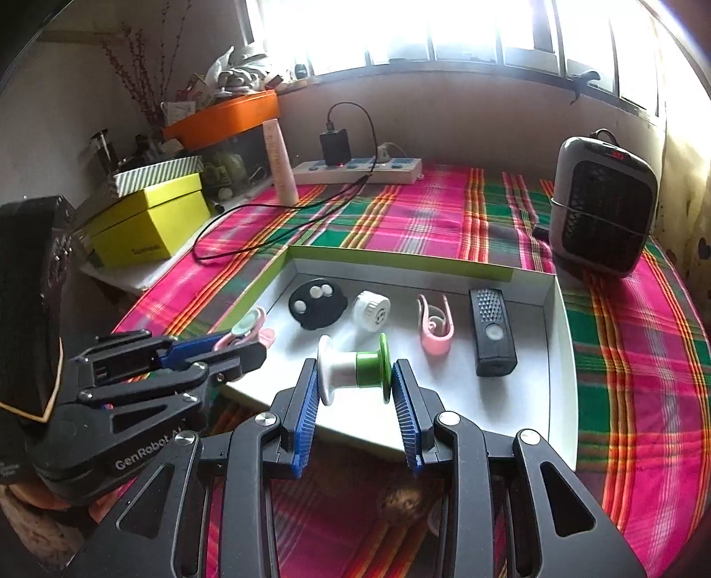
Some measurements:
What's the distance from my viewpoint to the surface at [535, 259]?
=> about 0.237 m
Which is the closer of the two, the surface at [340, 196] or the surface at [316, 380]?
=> the surface at [316, 380]
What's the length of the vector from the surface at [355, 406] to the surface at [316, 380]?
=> about 0.069 m
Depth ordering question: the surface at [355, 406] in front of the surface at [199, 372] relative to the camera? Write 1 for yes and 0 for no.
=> 0
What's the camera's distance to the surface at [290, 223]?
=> about 0.371 m
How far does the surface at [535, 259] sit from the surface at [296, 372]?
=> about 0.252 m
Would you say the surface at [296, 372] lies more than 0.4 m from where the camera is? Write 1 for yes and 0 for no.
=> 0
